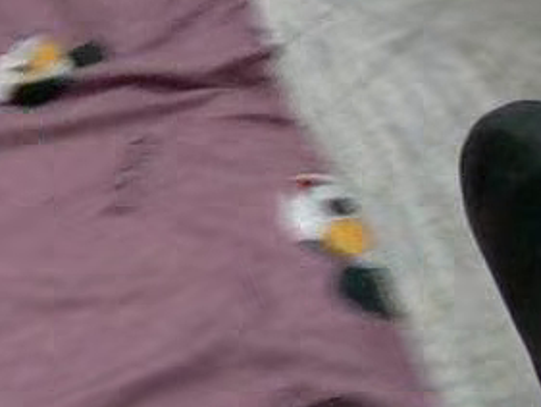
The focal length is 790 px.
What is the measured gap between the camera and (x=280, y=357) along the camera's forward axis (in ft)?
1.60

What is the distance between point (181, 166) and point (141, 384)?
19.6 centimetres

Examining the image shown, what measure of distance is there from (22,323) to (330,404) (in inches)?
7.80

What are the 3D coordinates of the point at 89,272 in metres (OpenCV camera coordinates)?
(-0.119, 0.046, 0.513)

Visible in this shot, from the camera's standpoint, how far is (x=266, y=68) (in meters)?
0.69

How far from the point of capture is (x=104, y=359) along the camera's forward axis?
46.7cm

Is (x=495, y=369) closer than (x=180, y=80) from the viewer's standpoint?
Yes

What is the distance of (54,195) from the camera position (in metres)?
0.56

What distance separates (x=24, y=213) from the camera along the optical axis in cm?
54.4

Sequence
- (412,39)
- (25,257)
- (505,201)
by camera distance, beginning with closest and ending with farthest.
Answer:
(505,201) < (25,257) < (412,39)

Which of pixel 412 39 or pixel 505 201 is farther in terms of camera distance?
pixel 412 39

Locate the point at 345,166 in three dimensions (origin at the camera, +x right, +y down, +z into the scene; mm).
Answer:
(61, -31, 667)

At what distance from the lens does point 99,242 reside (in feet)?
1.75

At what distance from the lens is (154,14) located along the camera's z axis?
0.75m

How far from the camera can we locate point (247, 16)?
0.78 metres

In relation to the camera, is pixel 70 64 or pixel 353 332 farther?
pixel 70 64

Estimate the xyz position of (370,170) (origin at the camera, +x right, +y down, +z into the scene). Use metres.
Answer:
(0.081, -0.028, 0.667)

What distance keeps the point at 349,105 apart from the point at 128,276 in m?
0.30

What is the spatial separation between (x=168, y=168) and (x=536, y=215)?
51.9cm

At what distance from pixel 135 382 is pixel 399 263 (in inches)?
9.07

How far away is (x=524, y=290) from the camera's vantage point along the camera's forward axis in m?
0.09

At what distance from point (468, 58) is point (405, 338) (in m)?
0.37

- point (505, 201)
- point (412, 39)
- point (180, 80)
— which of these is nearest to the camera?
point (505, 201)
